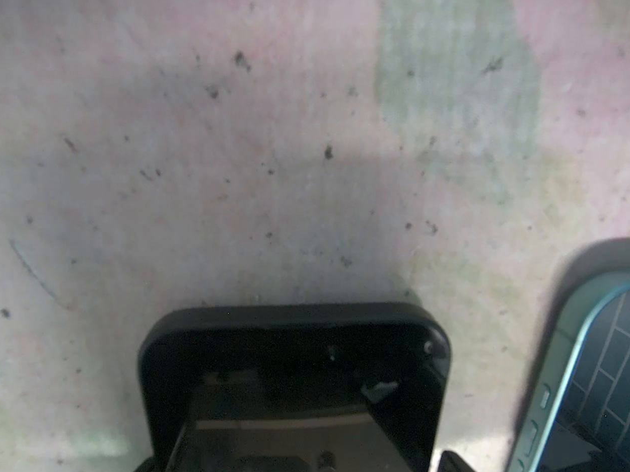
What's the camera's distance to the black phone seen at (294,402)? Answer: Approximately 7.7 centimeters.
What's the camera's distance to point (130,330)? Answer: Approximately 7.5 centimeters.
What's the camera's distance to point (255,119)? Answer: Approximately 6.6 centimeters.
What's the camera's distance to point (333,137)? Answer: Approximately 6.9 centimeters.
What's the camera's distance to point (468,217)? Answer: Approximately 7.8 centimeters.
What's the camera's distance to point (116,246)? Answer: Approximately 6.9 centimeters.
